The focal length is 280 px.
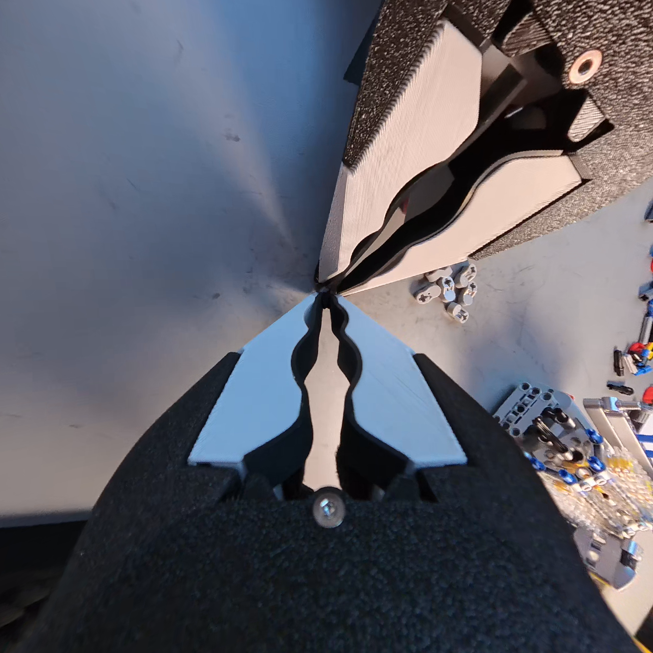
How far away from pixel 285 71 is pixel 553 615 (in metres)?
0.186

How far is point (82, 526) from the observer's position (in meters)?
0.148

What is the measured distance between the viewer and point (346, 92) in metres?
0.137

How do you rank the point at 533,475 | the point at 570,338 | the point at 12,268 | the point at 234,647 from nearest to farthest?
the point at 234,647 → the point at 533,475 → the point at 12,268 → the point at 570,338

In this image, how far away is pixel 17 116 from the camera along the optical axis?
0.108m

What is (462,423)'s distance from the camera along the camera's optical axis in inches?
2.83

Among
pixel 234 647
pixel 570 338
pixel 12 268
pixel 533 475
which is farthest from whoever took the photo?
pixel 570 338

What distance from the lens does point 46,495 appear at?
0.468 ft

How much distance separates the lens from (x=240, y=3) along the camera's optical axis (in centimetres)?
11.8

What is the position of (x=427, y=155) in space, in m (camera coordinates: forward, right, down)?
(0.089, 0.032, -0.053)

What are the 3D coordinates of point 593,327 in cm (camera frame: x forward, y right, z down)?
(22.3, 21.1, 0.1)

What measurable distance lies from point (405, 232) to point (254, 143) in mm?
81

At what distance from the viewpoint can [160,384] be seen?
5.73 inches

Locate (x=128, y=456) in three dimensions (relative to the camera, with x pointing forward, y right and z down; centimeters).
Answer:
(6.5, -4.5, 3.0)

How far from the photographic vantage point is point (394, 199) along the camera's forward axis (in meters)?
0.105

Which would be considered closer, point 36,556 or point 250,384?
point 250,384

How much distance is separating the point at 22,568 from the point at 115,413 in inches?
3.09

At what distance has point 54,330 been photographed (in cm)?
12.8

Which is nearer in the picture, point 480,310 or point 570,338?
point 480,310

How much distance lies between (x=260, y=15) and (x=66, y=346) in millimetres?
168

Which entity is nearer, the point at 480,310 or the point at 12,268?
the point at 12,268

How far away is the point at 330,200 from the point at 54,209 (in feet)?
0.389
